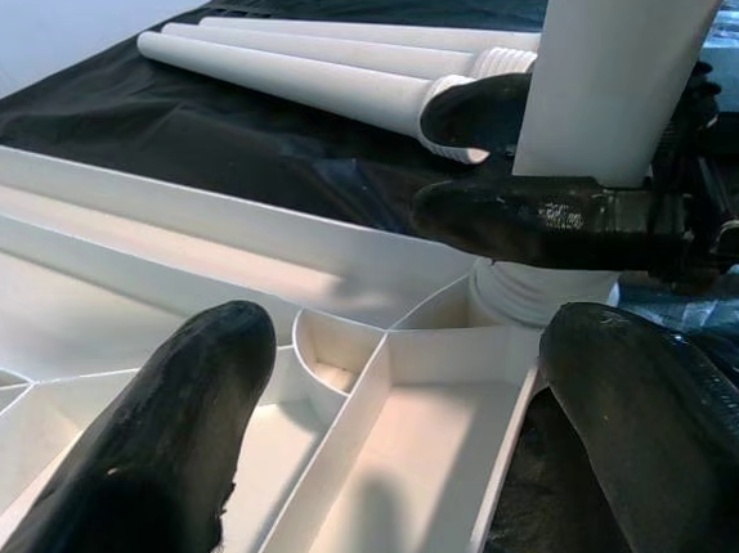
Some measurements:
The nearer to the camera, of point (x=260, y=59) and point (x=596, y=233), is point (x=596, y=233).
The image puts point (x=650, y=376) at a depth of 7cm.
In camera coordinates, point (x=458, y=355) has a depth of 19cm.
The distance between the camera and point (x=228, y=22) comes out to 48cm.
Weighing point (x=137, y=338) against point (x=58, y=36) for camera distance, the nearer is point (x=137, y=338).
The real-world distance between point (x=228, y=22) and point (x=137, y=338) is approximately 37cm.
